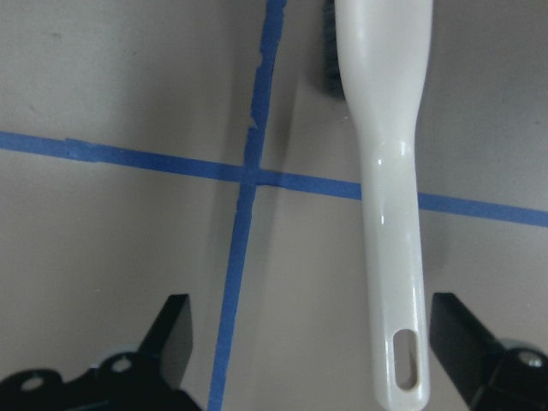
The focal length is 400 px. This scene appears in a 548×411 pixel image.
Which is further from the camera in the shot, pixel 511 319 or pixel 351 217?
pixel 511 319

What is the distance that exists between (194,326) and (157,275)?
0.143 feet

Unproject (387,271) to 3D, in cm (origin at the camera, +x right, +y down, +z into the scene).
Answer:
(4.5, 2.9, 17.1)

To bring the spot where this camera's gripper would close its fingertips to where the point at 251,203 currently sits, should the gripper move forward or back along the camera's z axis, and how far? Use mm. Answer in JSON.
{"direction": "forward", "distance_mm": 77}

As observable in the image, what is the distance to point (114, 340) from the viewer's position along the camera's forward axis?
0.865 feet

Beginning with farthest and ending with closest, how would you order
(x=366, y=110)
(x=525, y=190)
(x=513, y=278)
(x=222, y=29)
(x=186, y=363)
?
(x=513, y=278) → (x=525, y=190) → (x=222, y=29) → (x=366, y=110) → (x=186, y=363)

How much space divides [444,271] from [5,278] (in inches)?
10.82

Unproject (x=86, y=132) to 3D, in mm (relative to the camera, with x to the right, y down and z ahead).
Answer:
(-106, -39, 218)

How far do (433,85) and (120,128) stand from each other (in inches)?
6.79

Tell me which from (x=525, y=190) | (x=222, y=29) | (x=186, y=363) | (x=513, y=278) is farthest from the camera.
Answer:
(x=513, y=278)

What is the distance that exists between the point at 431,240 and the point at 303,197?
0.281 feet

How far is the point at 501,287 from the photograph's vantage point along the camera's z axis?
26.3 cm

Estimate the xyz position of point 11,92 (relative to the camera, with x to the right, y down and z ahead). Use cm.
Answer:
(-14.2, -5.9, 21.0)

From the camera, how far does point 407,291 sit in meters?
0.17

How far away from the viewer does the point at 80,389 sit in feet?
0.32

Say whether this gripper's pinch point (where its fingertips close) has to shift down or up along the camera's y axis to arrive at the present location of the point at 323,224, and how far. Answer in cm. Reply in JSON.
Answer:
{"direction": "up", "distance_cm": 2.6}

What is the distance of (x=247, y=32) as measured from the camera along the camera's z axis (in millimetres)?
205

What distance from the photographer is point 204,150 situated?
22.4 cm

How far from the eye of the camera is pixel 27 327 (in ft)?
0.84

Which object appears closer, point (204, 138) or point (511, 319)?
point (204, 138)

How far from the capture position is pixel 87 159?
0.22 m

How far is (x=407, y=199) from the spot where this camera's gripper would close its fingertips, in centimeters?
5.9

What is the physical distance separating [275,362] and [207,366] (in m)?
0.05

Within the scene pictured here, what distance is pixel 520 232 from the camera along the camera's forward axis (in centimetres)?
25.0

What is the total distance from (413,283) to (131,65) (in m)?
0.17

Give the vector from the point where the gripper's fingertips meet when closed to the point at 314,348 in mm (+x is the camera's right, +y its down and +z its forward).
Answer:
(11, 59, 113)
